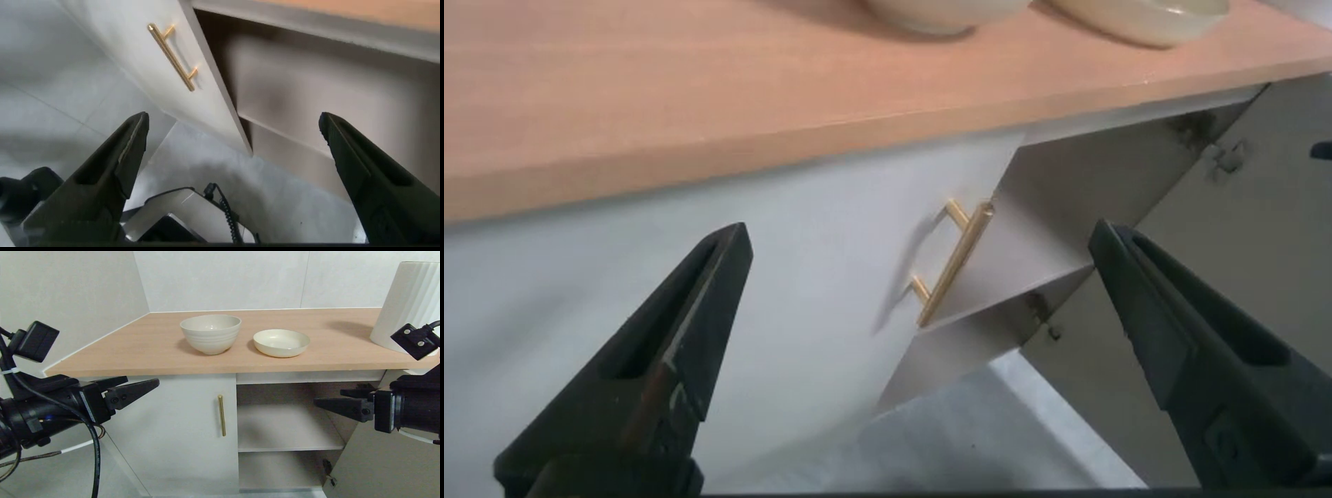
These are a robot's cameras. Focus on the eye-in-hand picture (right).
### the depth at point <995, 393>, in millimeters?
963 mm

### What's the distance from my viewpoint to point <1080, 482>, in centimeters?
92.6 cm

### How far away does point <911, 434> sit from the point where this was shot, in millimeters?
865 mm

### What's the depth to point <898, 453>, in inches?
33.0 in

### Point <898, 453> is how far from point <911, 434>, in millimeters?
45 mm

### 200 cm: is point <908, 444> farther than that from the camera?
No

